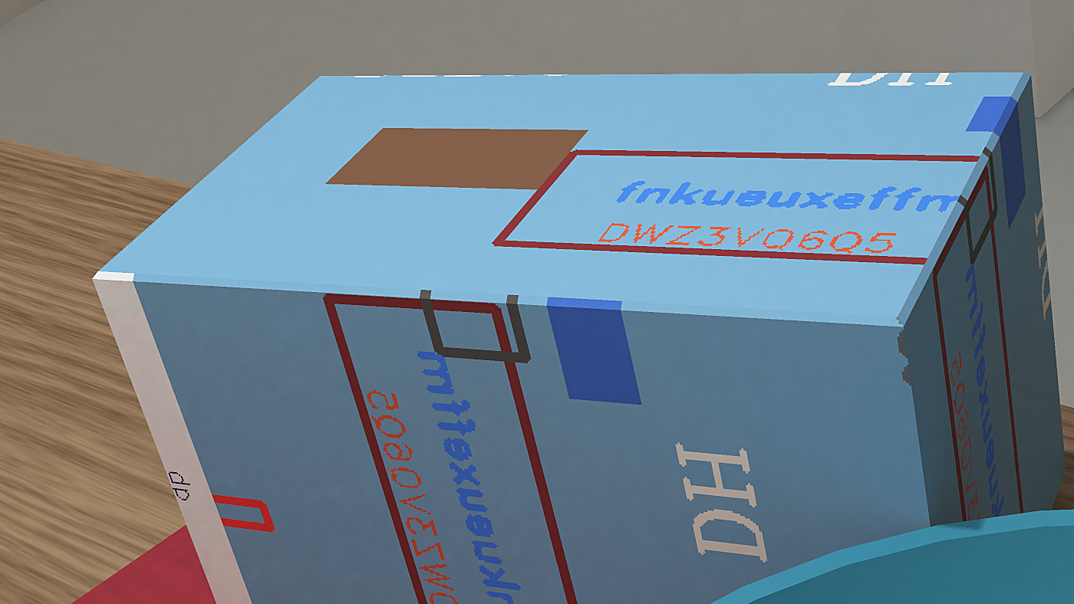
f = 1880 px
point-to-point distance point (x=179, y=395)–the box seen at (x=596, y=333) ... 0.07 metres.
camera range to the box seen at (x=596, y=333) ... 0.23 metres.
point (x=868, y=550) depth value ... 0.22 metres.
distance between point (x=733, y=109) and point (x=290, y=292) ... 0.07 metres.
